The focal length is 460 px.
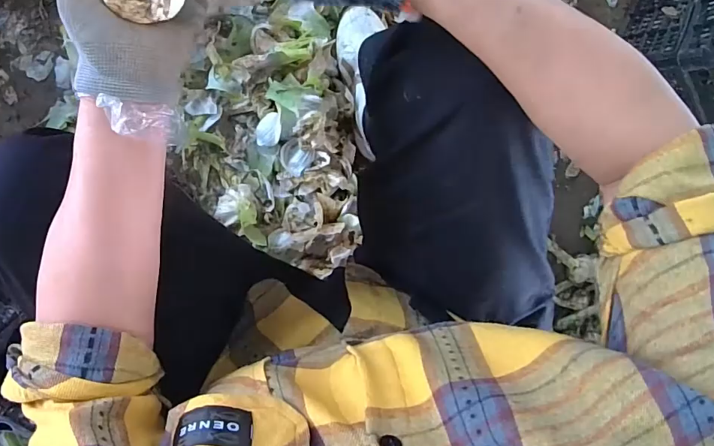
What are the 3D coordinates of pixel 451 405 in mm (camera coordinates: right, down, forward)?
(54, 95, 226)

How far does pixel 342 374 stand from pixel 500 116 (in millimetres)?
183

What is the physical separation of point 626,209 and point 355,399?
0.596ft

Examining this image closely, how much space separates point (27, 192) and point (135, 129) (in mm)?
96

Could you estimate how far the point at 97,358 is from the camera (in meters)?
0.232

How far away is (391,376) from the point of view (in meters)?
0.267

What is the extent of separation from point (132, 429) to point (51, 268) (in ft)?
0.375

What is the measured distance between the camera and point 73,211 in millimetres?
242

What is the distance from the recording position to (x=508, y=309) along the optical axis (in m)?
0.394

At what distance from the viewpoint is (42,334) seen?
226 millimetres

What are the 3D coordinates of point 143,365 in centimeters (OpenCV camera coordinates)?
(-12.7, 9.5, 26.0)

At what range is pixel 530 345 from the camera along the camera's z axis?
0.809 ft

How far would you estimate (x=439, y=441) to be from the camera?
222mm

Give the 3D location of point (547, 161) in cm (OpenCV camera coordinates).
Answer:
(14.2, -3.8, 31.9)

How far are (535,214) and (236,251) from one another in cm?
26.3

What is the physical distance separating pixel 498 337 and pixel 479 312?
130mm

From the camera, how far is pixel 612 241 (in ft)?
0.794

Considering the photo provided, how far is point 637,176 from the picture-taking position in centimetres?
21.7
